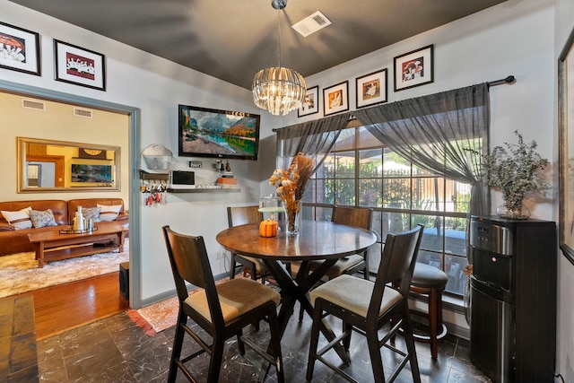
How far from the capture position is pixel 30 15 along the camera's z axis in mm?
1940

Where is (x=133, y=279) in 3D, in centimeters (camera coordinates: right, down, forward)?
(-162, 93, 255)

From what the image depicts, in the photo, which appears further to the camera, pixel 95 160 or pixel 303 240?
pixel 95 160

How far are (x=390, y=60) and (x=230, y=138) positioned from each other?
6.70 feet

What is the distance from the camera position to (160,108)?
107 inches

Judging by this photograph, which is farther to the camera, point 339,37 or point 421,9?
point 339,37

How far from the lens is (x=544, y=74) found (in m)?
1.68

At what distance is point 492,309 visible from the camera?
1.56 m

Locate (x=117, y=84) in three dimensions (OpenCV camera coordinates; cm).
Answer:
(-168, -106, 241)

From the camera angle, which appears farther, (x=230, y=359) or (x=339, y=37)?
(x=339, y=37)

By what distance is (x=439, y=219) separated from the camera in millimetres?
2260

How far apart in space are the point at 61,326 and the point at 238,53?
3.15 m

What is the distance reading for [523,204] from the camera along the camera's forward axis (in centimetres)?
172

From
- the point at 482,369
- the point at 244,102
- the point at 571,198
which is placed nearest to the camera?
the point at 571,198

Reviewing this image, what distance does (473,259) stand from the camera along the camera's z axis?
1.73 meters

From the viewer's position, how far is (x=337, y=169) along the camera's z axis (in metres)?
3.04

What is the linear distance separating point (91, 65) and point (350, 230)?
280 centimetres

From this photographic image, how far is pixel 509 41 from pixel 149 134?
3337 millimetres

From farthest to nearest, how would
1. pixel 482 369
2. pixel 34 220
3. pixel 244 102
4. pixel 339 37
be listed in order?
1. pixel 34 220
2. pixel 244 102
3. pixel 339 37
4. pixel 482 369

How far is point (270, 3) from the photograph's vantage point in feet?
6.15

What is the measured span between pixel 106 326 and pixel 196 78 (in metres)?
2.83

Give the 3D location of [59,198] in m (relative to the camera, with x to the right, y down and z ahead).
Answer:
(-4.86, 0.15, 5.17)

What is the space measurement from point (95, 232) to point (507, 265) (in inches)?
206
